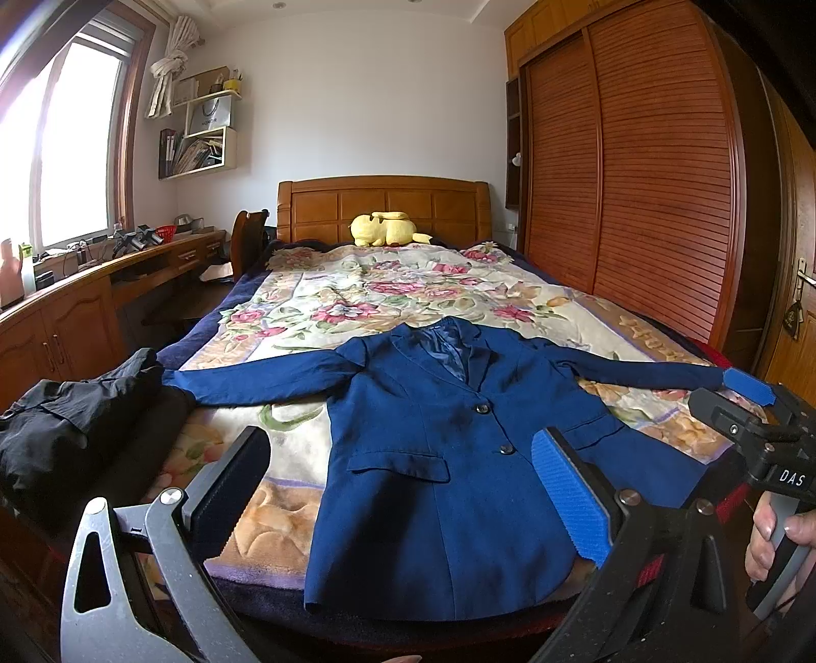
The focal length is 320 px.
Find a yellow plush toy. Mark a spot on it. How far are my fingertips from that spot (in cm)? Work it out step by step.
Where the fingertips would meet: pixel (401, 424), depth: about 13.1 cm
Yellow plush toy: pixel (392, 229), depth: about 169.0 cm
Ahead = object depth - fingertip depth = 169.0 - 13.1 = 155.9 cm
Right of the fingertips: about -5.4 cm
Down from the fingertips: about -67.3 cm
Straight-line distance = sqrt(ahead^2 + right^2 + down^2) = sqrt(155.9^2 + (-5.4)^2 + (-67.3)^2) = 169.9 cm
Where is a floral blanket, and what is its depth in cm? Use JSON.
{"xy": [315, 300], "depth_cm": 103.4}
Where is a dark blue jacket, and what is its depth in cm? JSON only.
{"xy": [437, 518], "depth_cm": 29.2}
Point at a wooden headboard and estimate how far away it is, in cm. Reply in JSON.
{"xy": [452, 210], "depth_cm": 192.3}
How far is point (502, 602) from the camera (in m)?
0.19
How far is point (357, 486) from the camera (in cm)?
31.9
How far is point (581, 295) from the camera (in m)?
0.93
